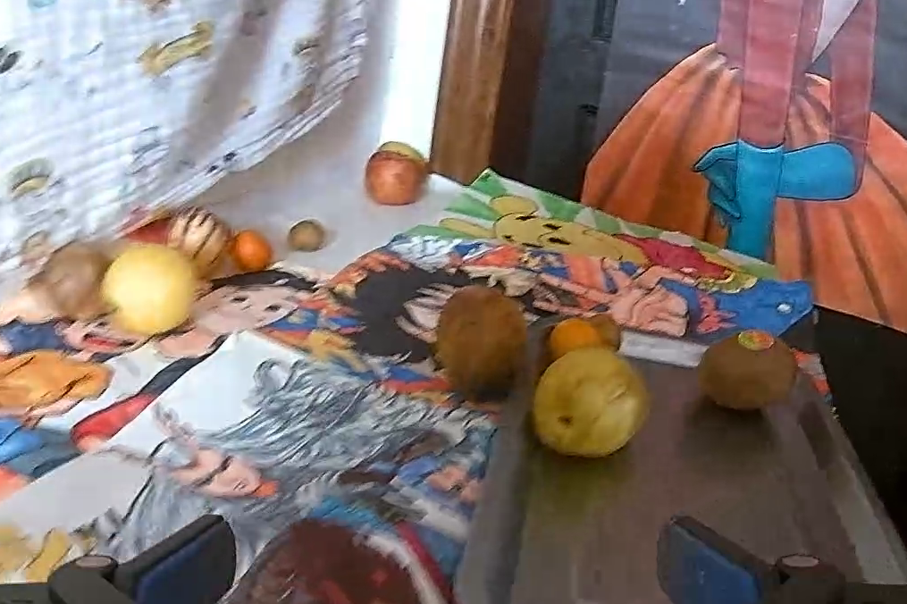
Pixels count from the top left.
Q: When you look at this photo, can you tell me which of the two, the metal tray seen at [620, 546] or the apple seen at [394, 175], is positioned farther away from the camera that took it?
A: the apple
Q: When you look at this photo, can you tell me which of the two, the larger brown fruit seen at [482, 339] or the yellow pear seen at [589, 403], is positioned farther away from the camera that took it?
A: the larger brown fruit
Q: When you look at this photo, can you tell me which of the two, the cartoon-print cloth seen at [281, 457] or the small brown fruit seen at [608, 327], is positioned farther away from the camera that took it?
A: the small brown fruit
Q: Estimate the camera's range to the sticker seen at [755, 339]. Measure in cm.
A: around 36.2 cm
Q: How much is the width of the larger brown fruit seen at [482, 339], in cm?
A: around 5.0 cm
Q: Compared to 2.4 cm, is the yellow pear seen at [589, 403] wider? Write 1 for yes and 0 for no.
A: 1
